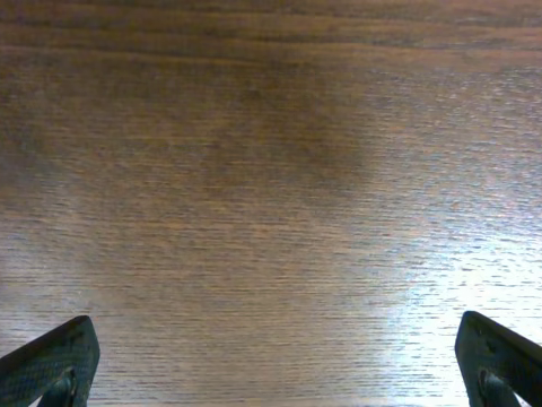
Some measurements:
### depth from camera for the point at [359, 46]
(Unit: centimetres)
About 11 centimetres.

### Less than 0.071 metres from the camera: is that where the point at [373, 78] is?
No.

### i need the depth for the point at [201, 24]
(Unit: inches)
About 4 inches.

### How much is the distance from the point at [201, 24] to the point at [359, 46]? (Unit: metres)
About 0.05 metres.

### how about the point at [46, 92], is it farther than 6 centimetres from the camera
Yes.

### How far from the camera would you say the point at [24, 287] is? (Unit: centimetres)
About 14 centimetres.

